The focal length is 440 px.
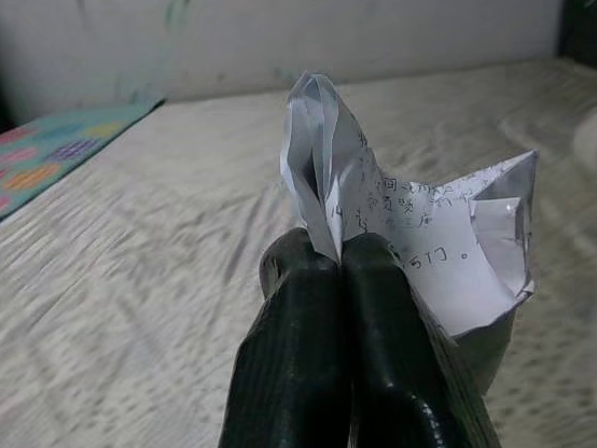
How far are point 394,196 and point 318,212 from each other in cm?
4.7

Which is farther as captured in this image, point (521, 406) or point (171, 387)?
point (171, 387)

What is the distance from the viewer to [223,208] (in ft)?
2.22

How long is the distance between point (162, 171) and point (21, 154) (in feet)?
1.59

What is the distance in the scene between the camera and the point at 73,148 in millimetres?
1081

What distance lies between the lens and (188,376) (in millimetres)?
383

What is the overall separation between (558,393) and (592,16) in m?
1.06

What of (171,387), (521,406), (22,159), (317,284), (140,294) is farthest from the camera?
(22,159)

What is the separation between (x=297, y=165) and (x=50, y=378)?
41.1 cm

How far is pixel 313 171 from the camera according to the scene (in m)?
0.10

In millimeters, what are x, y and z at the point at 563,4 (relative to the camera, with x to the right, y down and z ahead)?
(688, -570, 1160)

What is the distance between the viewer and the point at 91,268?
0.57m

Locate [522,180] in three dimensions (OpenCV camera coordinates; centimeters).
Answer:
(6.7, -1.3, 13.3)

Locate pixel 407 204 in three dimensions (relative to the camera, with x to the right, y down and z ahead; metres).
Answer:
(0.033, -0.006, 0.135)

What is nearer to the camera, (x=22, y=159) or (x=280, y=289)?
(x=280, y=289)

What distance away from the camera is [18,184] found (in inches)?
35.65

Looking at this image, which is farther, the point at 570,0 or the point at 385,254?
the point at 570,0

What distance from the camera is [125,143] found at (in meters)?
1.06

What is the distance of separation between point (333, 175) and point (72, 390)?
39.0 centimetres

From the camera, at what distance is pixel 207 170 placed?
0.83 meters

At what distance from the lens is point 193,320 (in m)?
0.45

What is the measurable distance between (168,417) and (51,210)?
0.56 m

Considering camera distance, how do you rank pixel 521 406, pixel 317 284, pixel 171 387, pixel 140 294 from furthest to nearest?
pixel 140 294 → pixel 171 387 → pixel 521 406 → pixel 317 284
